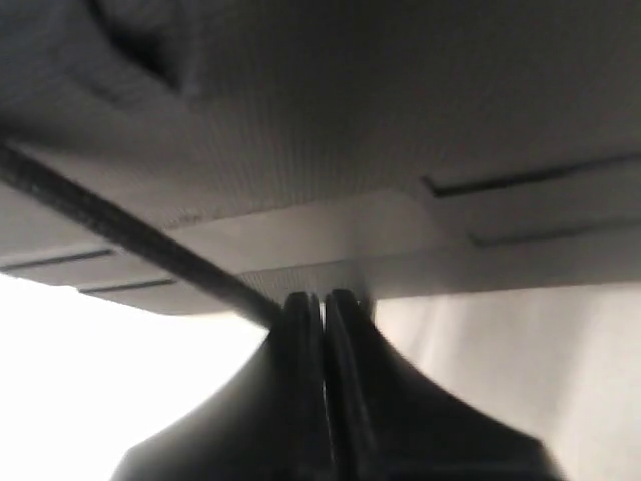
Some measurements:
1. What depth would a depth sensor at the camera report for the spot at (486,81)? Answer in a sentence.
The spot at (486,81) is at a depth of 8.0cm.
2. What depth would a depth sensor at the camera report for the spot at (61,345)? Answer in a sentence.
The spot at (61,345) is at a depth of 33.5cm.
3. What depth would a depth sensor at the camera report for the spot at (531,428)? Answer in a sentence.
The spot at (531,428) is at a depth of 18.2cm.
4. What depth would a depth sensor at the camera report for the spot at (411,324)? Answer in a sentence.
The spot at (411,324) is at a depth of 22.1cm.
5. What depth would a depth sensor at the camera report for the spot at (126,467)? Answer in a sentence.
The spot at (126,467) is at a depth of 5.2cm.
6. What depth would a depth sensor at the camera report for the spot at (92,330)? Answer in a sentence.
The spot at (92,330) is at a depth of 32.7cm.
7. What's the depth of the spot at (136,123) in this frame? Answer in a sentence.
Along the camera's viewing axis, the spot at (136,123) is 9.6cm out.
